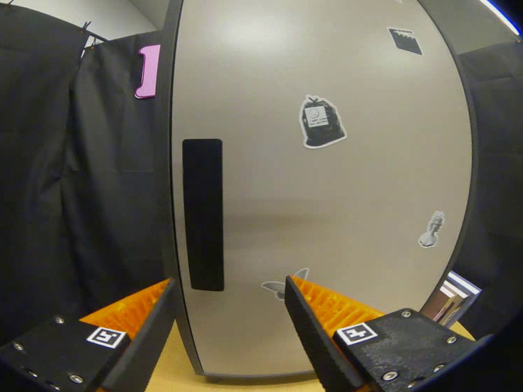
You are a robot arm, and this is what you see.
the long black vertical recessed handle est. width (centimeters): 3
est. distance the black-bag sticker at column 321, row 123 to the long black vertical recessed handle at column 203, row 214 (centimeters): 14
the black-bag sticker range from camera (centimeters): 18
